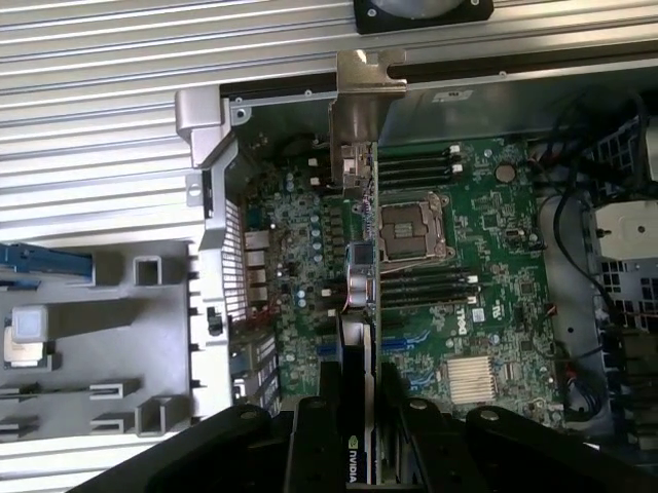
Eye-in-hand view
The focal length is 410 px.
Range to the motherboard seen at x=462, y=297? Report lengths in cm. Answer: 41.5 cm
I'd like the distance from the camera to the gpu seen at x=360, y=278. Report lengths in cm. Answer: 16.4 cm
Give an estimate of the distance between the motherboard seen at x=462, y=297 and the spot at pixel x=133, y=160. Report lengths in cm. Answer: 39.5 cm
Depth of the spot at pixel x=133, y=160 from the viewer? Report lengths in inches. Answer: 18.3 in
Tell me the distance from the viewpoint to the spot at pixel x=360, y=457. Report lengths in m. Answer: 0.146 m
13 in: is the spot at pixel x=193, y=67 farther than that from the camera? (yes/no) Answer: yes
